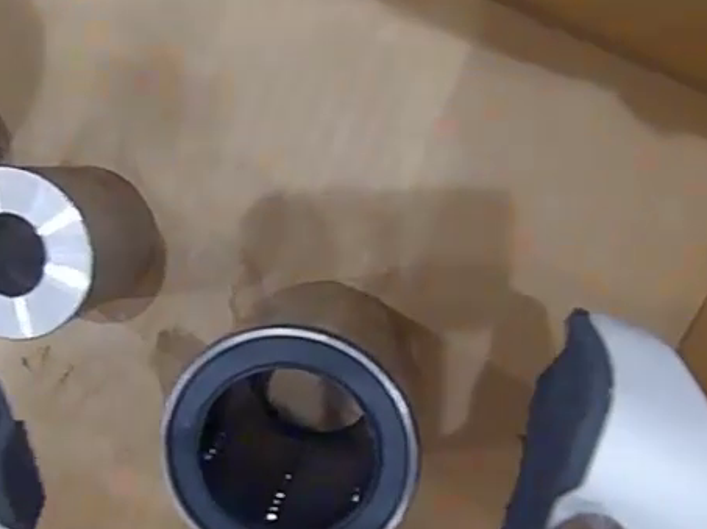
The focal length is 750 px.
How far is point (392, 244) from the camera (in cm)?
19.9
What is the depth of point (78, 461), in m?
0.227
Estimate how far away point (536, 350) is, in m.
0.202
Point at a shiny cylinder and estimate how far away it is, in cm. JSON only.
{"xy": [25, 255], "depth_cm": 16.9}
